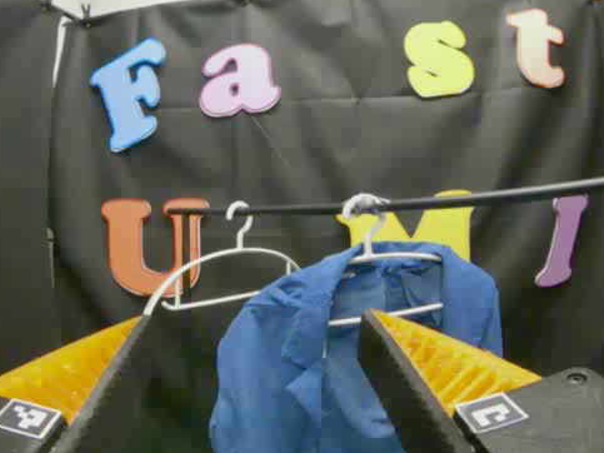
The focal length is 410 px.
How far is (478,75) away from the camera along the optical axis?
935 mm

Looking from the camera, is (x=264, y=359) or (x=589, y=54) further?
(x=589, y=54)

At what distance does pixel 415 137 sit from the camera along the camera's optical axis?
3.098 ft

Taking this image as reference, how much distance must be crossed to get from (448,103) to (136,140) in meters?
0.829

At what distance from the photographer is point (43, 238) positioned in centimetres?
90.8

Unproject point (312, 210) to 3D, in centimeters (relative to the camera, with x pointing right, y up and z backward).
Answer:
(1.4, 2.5, -57.0)

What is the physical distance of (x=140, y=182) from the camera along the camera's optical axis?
3.208ft

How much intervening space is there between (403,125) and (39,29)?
1112 millimetres

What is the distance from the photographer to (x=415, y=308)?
528 millimetres

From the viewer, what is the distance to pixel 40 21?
86.7 cm

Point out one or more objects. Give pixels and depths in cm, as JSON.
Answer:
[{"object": "rail", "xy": [488, 195], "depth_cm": 41.2}, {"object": "shirt", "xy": [323, 388], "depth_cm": 48.5}]

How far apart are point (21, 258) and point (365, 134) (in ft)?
3.104

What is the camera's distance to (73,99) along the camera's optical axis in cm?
96.9

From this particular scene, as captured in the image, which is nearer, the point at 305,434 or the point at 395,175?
the point at 305,434

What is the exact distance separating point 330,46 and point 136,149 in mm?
613

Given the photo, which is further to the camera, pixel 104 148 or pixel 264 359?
pixel 104 148

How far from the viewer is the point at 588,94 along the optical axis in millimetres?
847

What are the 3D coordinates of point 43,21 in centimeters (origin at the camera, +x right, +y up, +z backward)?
(-79.3, 67.4, -87.7)
